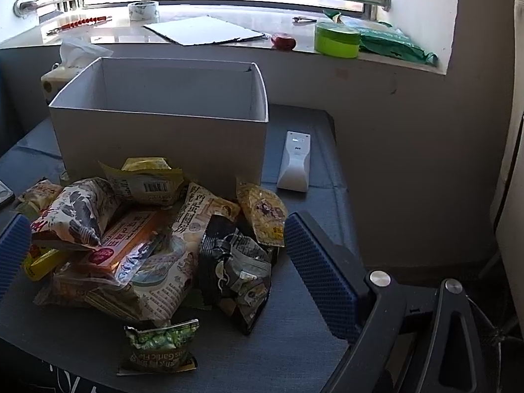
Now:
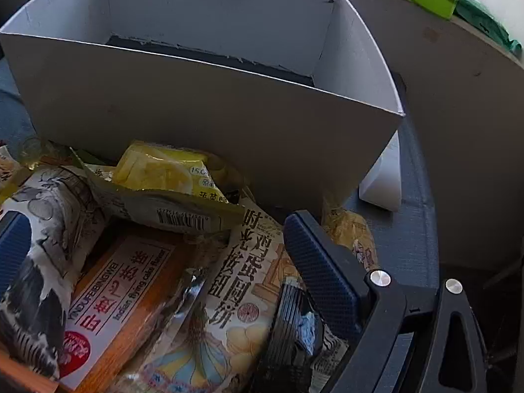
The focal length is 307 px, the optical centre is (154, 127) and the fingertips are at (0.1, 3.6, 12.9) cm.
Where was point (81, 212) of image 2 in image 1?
[104, 196]
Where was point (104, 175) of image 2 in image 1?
[116, 173]
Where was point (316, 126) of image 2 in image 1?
[223, 138]
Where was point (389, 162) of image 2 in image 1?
[296, 161]
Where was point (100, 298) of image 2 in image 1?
[117, 235]
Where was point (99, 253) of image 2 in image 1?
[115, 221]
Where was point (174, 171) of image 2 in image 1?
[150, 164]
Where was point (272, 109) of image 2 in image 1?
[200, 133]
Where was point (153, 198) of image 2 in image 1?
[141, 175]
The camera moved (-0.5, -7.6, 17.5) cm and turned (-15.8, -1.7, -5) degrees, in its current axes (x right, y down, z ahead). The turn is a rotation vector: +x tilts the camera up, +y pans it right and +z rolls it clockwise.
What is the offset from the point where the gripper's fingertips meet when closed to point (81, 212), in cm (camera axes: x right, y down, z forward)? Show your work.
Match in image 1: (104, 196)
Lens distortion: small
Corrected for the turn = (104, 196) rotated by (15.8, 1.7, 5) degrees = (112, 106)
Parallax in y = 106 − 212 = -106 px
Pixels from centre = 106 − 127 = -21 px
Depth = (focal length × move down − pixels from centre × move ahead) ÷ parallax = (307 × (-7.6) − (-21) × 17.5) ÷ (-106) = (-2333.2 − (-367.5)) ÷ (-106) = -1965.7 ÷ (-106) = 18.5 cm
Right of the camera ≈ -4.6 cm
Down from the camera ≈ 5.4 cm
From the fingertips = (right, down, depth) − fingertips = (-4.6, 5.4, 18.5) − (0.1, 3.6, 12.9) = (-4.7, 1.8, 5.6) cm
Is that point where the fingertips would close? no
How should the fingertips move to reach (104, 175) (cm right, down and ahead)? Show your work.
Match in image 1: (116, 173)
Lens distortion: small
Corrected for the turn = (116, 173) rotated by (15.8, 1.7, 5) degrees = (125, 85)
Parallax in y = 85 − 175 = -90 px
Pixels from centre = 85 − 127 = -42 px
Depth = (focal length × move down − pixels from centre × move ahead) ÷ parallax = (307 × (-7.6) − (-42) × 17.5) ÷ (-90) = (-2333.2 − (-735)) ÷ (-90) = -1598.2 ÷ (-90) = 17.8 cm
Right of the camera ≈ -3.0 cm
Down from the camera ≈ 2.9 cm
From the fingertips = (right, down, depth) − fingertips = (-3.0, 2.9, 17.8) − (0.1, 3.6, 12.9) = (-3.1, -0.7, 4.9) cm
Is that point where the fingertips would close? no
